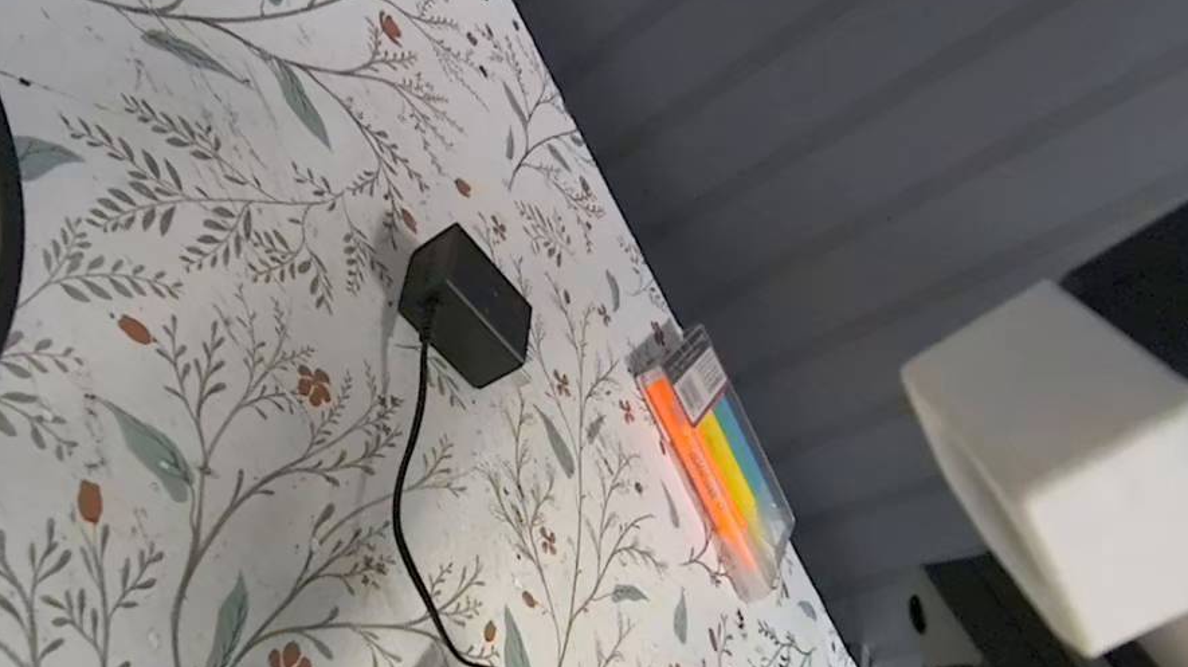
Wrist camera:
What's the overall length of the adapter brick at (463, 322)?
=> 5.8 cm
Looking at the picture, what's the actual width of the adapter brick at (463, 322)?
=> 4.1 cm
